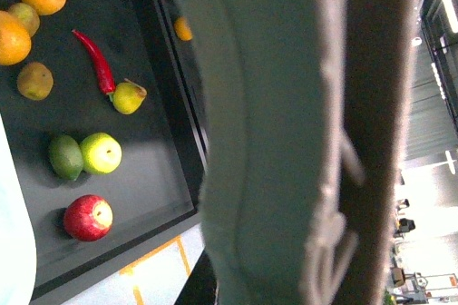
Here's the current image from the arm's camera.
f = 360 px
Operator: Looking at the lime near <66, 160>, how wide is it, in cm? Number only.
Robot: 5.3
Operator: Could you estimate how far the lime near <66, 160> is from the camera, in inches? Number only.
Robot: 23.9
